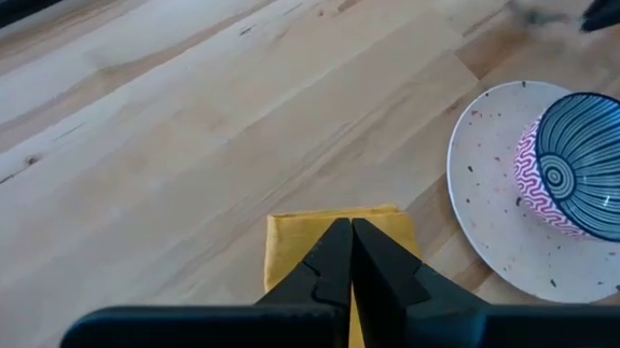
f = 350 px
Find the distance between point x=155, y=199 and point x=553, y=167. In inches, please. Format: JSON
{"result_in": 13.5}

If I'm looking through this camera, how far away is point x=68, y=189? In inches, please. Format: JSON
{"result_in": 10.4}

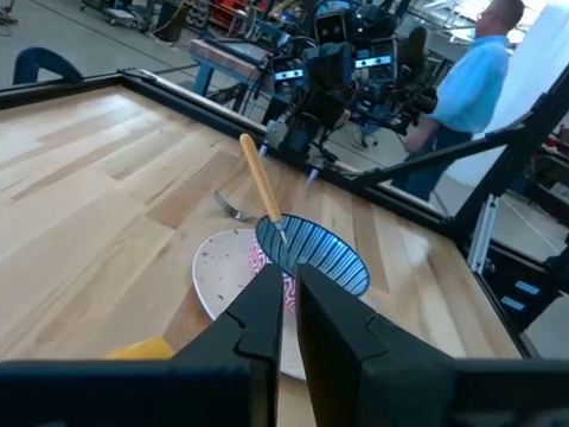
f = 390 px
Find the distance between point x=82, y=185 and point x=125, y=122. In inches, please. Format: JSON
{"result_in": 8.7}

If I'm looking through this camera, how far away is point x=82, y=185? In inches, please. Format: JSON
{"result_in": 15.9}

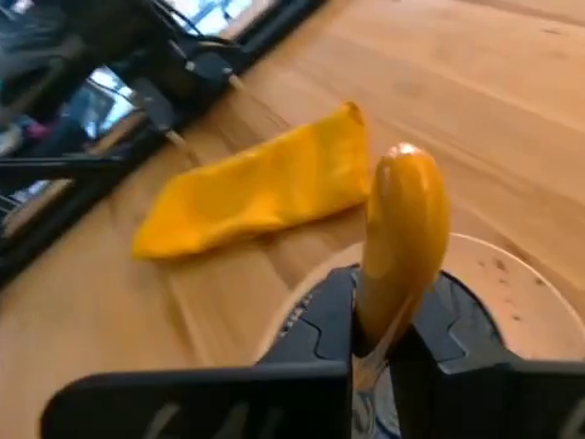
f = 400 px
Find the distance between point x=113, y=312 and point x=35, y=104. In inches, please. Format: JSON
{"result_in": 26.9}

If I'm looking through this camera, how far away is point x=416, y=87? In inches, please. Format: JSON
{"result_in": 13.8}

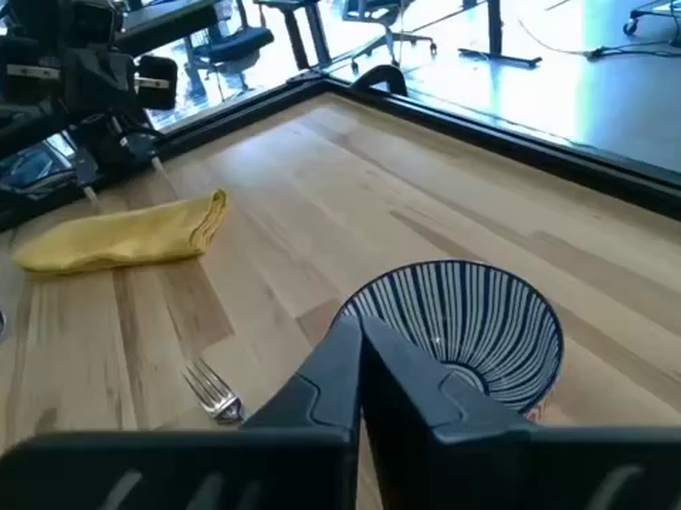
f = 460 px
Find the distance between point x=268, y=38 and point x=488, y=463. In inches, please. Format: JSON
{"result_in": 126.2}

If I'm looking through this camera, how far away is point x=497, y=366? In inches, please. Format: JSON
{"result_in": 10.1}

